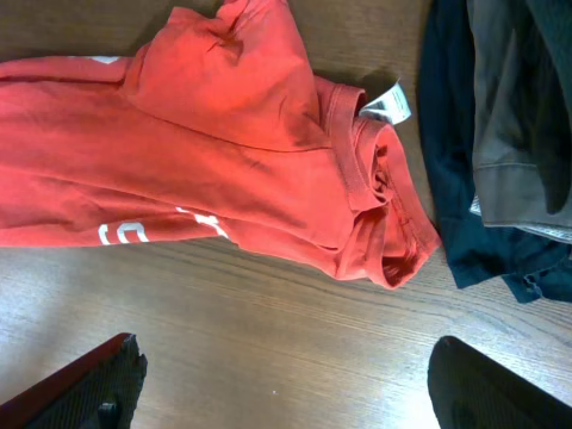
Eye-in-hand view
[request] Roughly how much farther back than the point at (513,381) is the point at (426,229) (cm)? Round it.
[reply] Estimated 26 centimeters.
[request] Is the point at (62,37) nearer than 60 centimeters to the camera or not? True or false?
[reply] True.
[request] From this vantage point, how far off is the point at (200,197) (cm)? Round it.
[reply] That's 33 centimeters.
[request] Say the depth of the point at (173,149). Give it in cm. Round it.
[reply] Close to 33 centimeters.
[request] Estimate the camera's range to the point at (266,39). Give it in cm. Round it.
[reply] About 30 centimeters.
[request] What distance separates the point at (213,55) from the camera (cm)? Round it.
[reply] About 31 centimeters from the camera.
